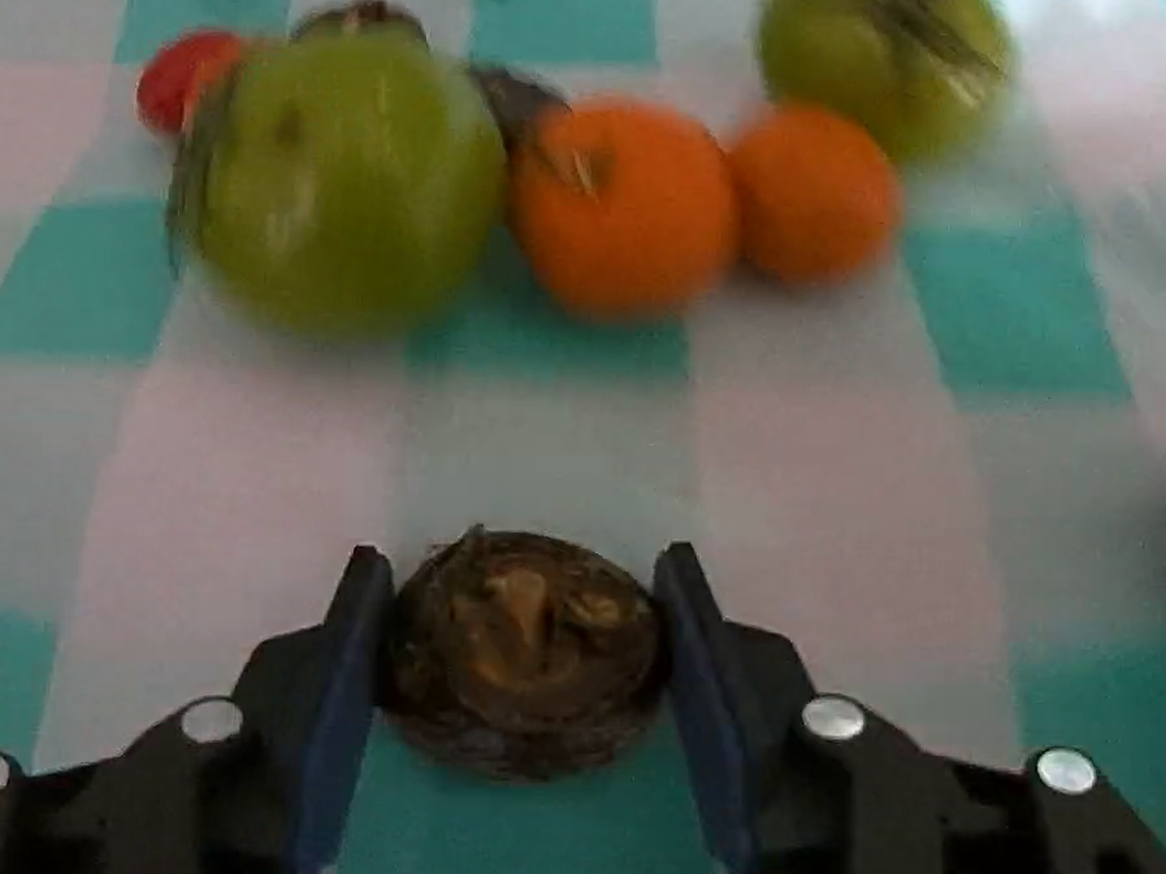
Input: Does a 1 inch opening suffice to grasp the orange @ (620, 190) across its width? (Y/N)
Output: N
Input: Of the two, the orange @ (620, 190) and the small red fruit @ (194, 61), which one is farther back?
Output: the small red fruit
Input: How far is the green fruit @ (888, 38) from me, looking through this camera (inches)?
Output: approx. 6.1 inches
